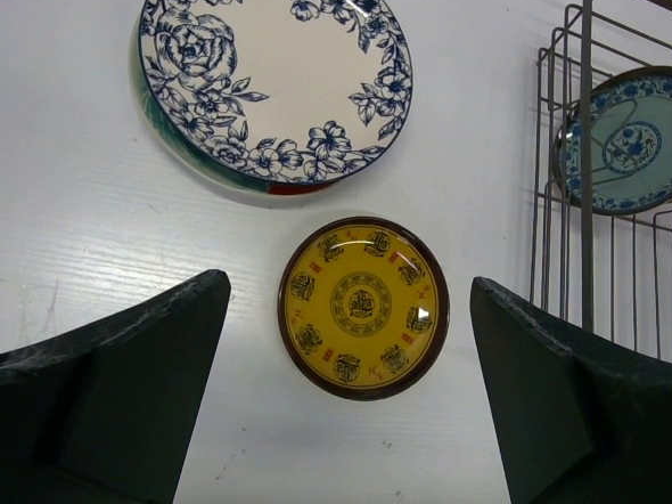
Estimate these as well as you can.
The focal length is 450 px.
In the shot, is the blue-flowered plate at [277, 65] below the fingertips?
No.

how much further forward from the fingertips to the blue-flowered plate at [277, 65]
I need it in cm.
25.4 cm.

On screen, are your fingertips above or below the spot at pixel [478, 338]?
Above.

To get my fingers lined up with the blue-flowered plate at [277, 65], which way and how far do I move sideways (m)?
Left by 0.067 m.

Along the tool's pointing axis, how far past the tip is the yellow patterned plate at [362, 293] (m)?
0.121 m.

